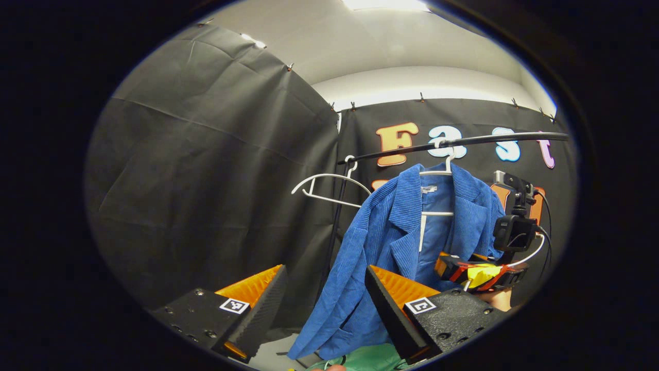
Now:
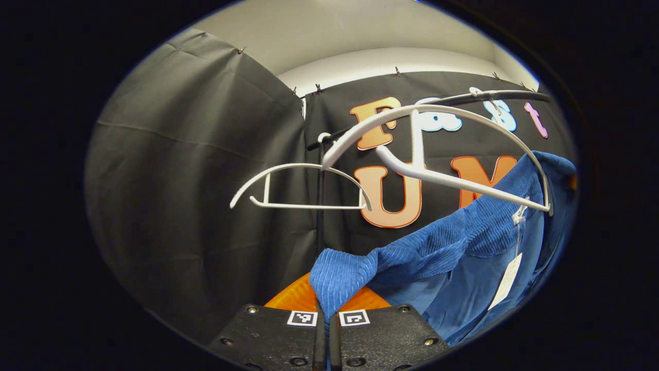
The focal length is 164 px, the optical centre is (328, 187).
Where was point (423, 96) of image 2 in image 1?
[438, 123]
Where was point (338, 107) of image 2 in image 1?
[367, 126]
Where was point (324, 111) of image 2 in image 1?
[355, 127]
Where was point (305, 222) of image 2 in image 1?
[327, 217]
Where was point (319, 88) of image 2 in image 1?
[353, 106]
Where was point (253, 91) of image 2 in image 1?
[300, 107]
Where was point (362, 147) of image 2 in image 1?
[381, 163]
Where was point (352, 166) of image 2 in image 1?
[371, 178]
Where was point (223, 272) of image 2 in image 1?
[259, 241]
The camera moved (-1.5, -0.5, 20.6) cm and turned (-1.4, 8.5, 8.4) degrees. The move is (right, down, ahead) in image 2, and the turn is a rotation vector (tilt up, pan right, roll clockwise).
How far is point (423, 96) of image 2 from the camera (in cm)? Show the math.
In image 1: (438, 123)
Lens distortion: too large to triangulate
Depth by eye ≈ 59.6 cm
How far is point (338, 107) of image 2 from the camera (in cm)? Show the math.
In image 1: (367, 126)
Lens distortion: too large to triangulate
Depth by eye ≈ 81.8 cm
